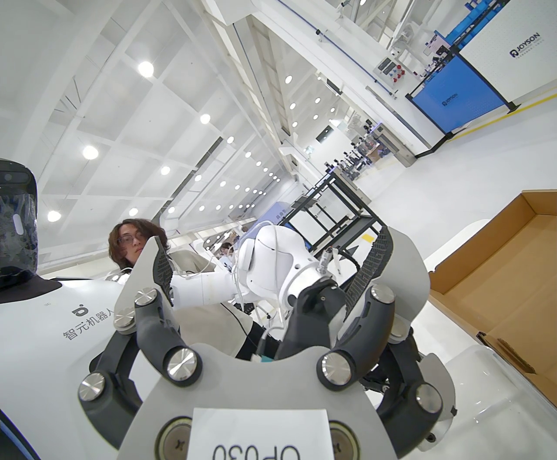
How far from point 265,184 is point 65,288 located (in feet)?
19.02

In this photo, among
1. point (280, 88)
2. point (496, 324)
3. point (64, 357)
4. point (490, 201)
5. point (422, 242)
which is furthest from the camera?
point (280, 88)

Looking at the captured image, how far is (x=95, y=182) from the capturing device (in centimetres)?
331.8

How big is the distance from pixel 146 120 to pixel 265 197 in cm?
338.3

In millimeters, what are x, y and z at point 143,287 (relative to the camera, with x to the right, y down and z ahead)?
(-55, 23, 92)

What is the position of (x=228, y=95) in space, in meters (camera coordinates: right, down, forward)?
(-0.812, -2.751, 4.035)

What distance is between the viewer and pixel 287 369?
0.203ft

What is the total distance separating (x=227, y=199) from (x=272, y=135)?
2144 millimetres

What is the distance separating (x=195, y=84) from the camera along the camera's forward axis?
338.7cm

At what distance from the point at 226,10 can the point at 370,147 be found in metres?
3.69

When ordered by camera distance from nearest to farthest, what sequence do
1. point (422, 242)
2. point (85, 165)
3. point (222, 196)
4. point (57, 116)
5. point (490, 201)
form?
1. point (490, 201)
2. point (422, 242)
3. point (57, 116)
4. point (85, 165)
5. point (222, 196)

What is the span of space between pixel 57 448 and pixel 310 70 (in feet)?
19.11

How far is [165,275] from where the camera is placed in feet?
0.36

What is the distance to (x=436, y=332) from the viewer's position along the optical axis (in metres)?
0.43

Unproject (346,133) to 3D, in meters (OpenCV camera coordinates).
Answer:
(1.886, -2.470, 5.005)

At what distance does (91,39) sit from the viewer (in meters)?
1.70

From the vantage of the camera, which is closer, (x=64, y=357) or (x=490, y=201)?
(x=64, y=357)

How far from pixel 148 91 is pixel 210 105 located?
1.22m

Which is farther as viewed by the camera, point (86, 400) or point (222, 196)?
point (222, 196)

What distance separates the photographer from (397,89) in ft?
10.82

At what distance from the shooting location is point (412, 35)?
3367 mm

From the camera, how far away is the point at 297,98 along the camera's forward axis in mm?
5081

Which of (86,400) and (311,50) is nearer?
(86,400)
